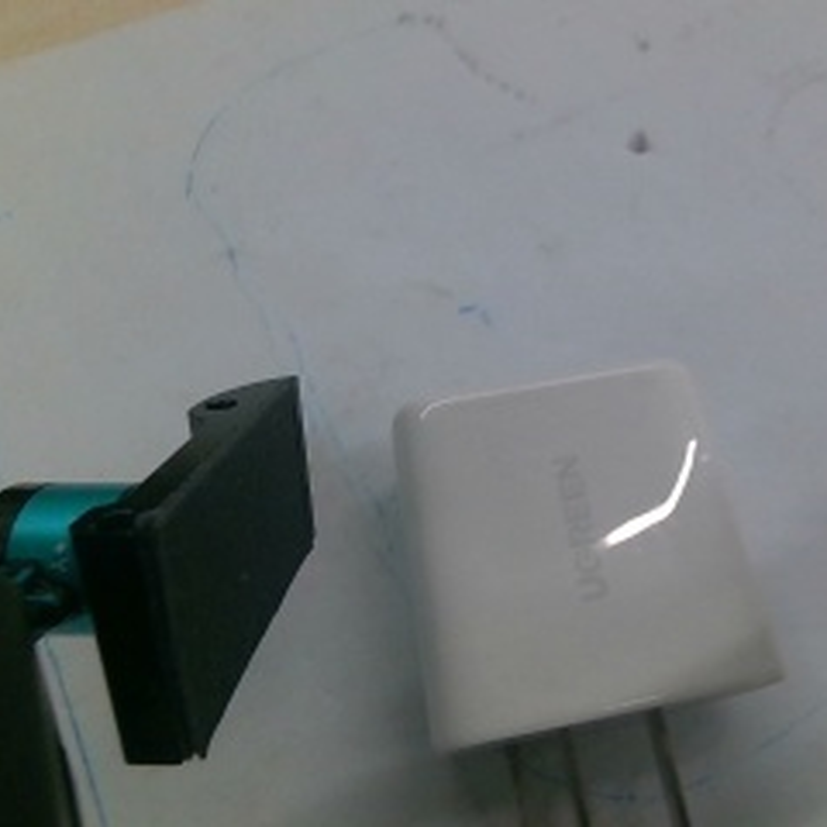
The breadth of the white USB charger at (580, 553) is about 4cm.
